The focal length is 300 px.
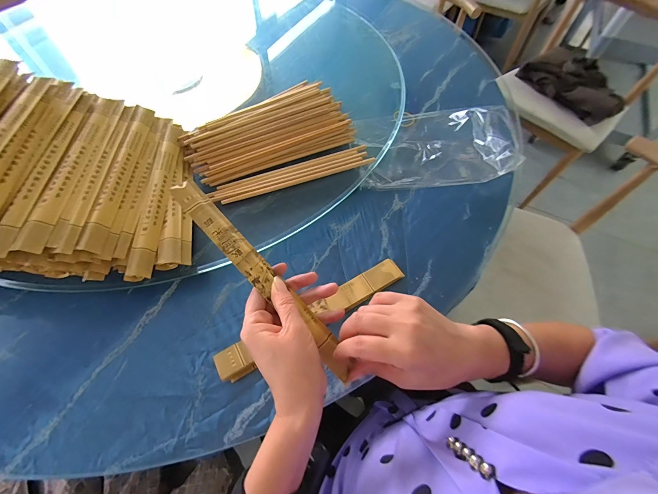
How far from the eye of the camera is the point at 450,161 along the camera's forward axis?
0.537 metres

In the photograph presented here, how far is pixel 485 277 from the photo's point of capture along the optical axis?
76.2 centimetres

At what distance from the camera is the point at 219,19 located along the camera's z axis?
1586 mm

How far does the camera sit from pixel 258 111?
20.64 inches

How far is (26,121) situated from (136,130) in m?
0.118

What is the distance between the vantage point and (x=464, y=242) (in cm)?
46.9

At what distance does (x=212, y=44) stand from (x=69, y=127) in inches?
60.68

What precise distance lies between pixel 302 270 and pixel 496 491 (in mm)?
308

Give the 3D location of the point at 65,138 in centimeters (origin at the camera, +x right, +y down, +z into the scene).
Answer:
(-34.7, -14.2, 39.4)

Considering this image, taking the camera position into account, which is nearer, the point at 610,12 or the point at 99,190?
the point at 99,190

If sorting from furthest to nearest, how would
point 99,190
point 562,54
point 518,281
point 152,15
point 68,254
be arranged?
point 152,15 > point 562,54 > point 518,281 > point 99,190 > point 68,254

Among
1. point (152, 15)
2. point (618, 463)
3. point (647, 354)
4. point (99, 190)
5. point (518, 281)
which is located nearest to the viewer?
point (618, 463)

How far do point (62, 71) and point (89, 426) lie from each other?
1892mm

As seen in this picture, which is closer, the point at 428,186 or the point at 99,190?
the point at 99,190

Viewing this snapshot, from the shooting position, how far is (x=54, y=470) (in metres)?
0.315

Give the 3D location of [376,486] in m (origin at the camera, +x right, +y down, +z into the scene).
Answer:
(0.043, 0.216, 0.270)

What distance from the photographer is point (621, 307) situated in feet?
3.688

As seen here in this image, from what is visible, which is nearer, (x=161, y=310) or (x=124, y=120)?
(x=161, y=310)

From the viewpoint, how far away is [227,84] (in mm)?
1722

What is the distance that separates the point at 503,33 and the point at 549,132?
136.9cm

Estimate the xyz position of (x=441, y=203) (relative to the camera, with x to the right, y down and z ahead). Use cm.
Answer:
(18.9, -7.4, 50.3)

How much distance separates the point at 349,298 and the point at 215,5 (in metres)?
1.865

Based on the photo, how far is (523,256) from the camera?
31.06 inches
